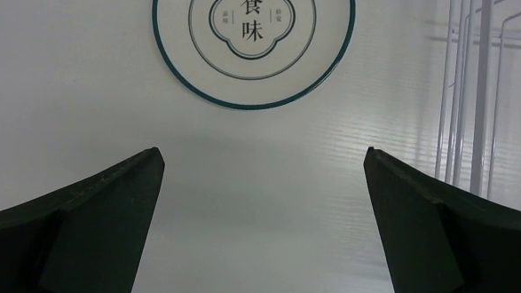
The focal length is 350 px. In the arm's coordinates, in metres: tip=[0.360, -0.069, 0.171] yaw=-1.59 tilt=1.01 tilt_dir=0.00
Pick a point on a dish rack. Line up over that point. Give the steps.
Dish rack: at (498, 130)
Going straight down, the gripper lands at: (273, 160)
Gap right in the image ~ 0.200 m
Gap up in the image ~ 0.024 m
Image right, in the arm's axes = (cos(yaw), sin(yaw)) = (cos(-1.59), sin(-1.59)) = (-0.019, -1.000)
Image up, in the arm's axes = (-sin(yaw), cos(yaw)) = (1.000, -0.019)
Move = gap right * image right + gap up * image up = 0.200 * (-0.019, -1.000) + 0.024 * (1.000, -0.019) = (0.020, -0.200) m
Goal = tip + move = (0.360, -0.069) + (0.020, -0.200) = (0.380, -0.269) m
Distance to move = sqrt(0.020**2 + (-0.200)**2) = 0.201 m
Lined up before the move (within 0.02 m)? 0.201 >= 0.02, so no
